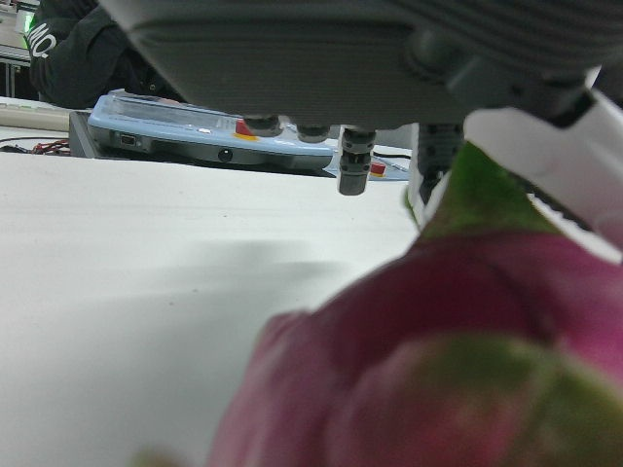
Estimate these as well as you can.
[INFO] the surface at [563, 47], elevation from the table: 138 mm.
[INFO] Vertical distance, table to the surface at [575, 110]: 131 mm.
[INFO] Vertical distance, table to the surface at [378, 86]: 127 mm.
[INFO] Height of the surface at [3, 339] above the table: 0 mm.
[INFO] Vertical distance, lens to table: 130 mm.
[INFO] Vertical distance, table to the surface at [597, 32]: 141 mm.
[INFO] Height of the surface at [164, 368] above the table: 0 mm.
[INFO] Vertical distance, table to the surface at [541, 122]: 127 mm.
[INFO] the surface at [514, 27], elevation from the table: 139 mm.
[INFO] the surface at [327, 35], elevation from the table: 133 mm.
